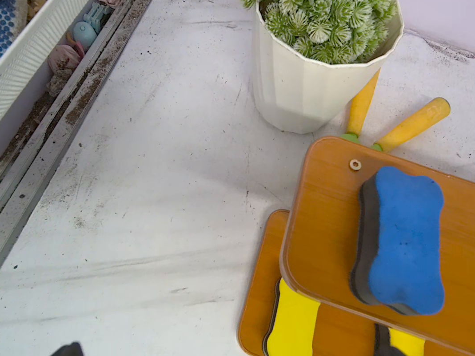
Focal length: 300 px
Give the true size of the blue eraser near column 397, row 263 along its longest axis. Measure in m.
close to 0.068 m
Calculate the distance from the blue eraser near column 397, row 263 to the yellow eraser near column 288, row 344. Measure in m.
About 0.143 m, straight-line.
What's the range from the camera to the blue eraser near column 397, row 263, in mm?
Somewhere near 147 mm.
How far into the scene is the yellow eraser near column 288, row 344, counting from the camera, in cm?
Its depth is about 25.4 cm.
